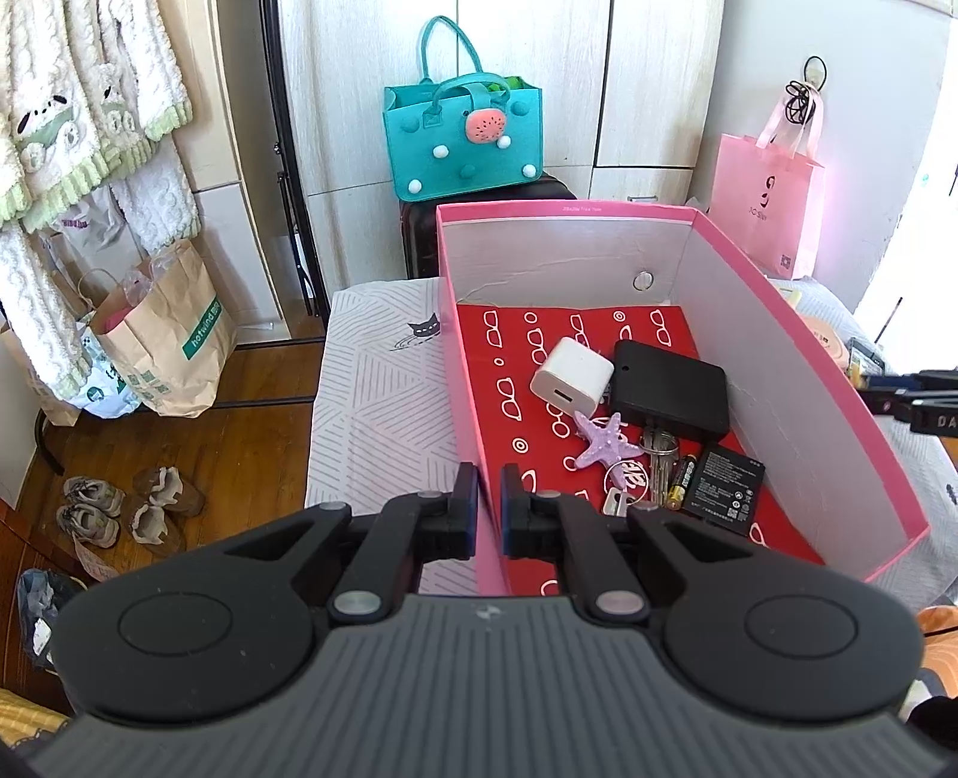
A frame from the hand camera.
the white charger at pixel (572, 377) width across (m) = 0.04
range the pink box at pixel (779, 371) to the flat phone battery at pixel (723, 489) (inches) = 3
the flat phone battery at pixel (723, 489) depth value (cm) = 24
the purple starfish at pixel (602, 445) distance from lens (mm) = 257
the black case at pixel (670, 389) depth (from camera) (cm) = 28
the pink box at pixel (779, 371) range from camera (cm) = 24
